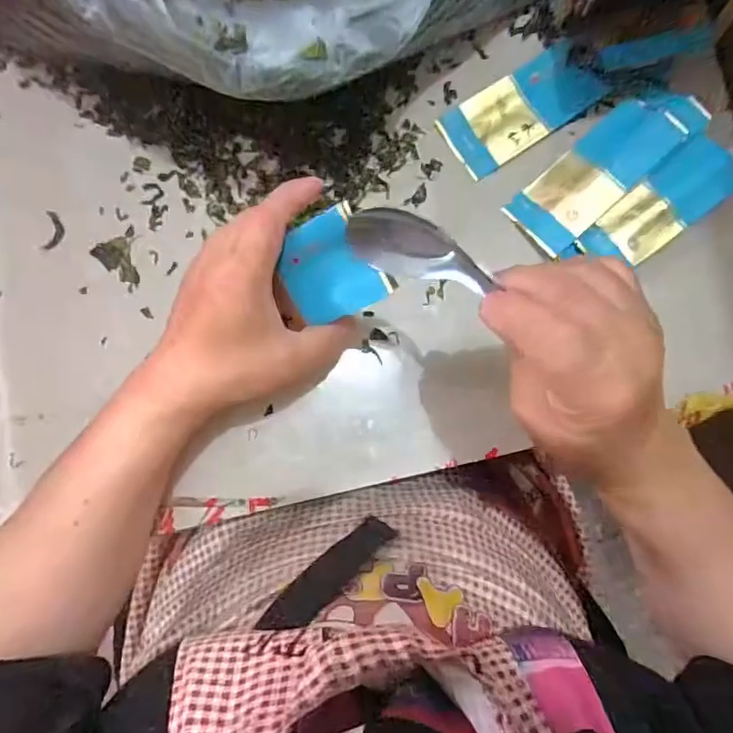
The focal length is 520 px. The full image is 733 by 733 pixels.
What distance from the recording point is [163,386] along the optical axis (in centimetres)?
27.2

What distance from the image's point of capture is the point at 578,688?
9.55 inches

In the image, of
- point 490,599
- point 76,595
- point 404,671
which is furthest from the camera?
point 490,599

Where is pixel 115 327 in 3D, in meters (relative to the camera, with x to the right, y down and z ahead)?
(-0.169, -0.026, 0.351)

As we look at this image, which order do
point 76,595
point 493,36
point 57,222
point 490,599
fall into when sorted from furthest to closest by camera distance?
point 493,36
point 57,222
point 490,599
point 76,595

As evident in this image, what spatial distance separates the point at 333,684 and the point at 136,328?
0.260 m

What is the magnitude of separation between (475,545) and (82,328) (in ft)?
0.978

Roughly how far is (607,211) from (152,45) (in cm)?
31.0

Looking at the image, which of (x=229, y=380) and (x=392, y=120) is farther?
(x=392, y=120)

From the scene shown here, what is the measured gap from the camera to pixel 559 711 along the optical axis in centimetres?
22.9

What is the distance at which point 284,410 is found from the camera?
0.352 m

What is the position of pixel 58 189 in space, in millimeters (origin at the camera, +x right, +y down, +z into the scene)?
(-212, -121, 361)

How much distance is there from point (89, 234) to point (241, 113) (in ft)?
0.443

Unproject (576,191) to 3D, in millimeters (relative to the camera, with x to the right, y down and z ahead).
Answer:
(153, -128, 380)

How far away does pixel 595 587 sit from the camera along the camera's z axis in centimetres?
43.9

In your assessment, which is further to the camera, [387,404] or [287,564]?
[387,404]

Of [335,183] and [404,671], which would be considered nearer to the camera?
[404,671]

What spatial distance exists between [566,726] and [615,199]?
0.331m

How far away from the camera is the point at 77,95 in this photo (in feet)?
1.218

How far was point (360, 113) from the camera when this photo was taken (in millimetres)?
386

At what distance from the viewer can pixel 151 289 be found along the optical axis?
1.168 feet

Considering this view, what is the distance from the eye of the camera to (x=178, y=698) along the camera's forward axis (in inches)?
8.94

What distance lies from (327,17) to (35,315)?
25.8 centimetres
